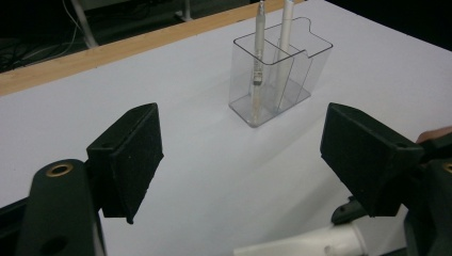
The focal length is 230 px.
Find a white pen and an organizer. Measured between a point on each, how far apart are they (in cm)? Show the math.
White pen: pixel (288, 13), depth ≈ 28.9 cm
Organizer: pixel (291, 67), depth ≈ 26.8 cm
Difference in the image plane ≈ 7.4 cm
Depth difference = 28.9 - 26.8 = 2.1 cm
Distance = √(difference in the image plane² + depth difference²) = √(7.4² + 2.1²) = 7.7 cm
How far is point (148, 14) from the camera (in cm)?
200.9
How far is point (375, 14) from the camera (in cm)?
80.9
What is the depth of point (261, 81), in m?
0.26
